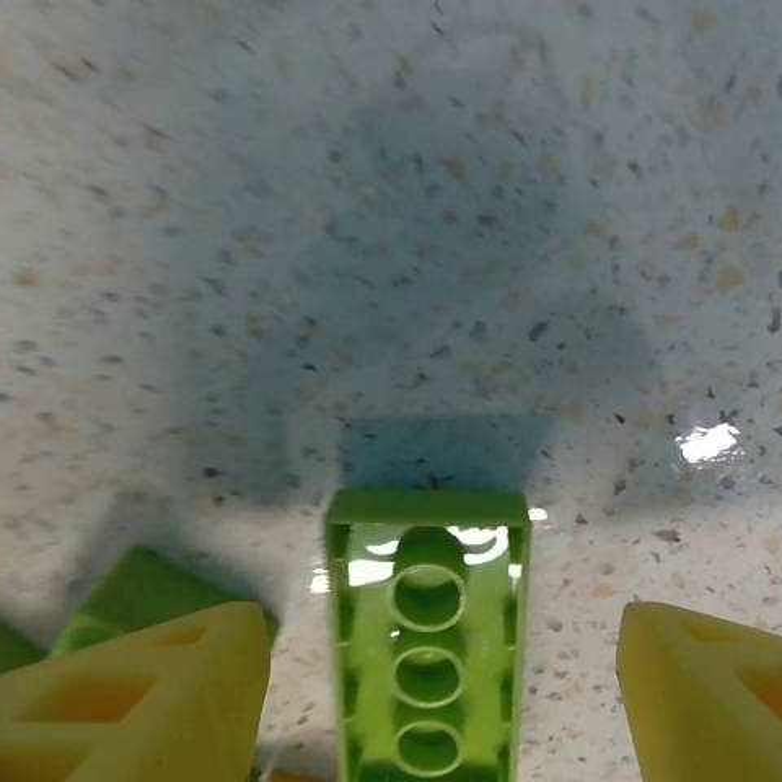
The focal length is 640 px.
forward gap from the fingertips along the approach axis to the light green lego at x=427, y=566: 1 cm
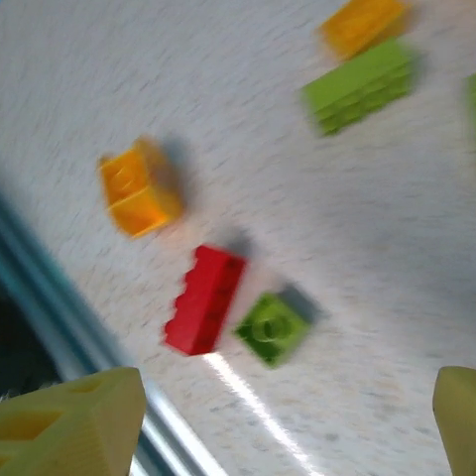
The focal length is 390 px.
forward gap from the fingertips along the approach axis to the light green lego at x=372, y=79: 17 cm
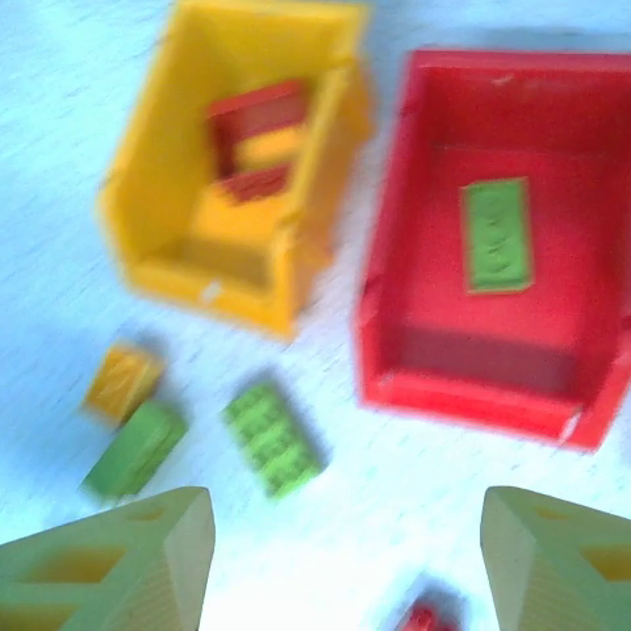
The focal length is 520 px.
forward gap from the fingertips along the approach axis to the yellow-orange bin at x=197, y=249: 27 cm
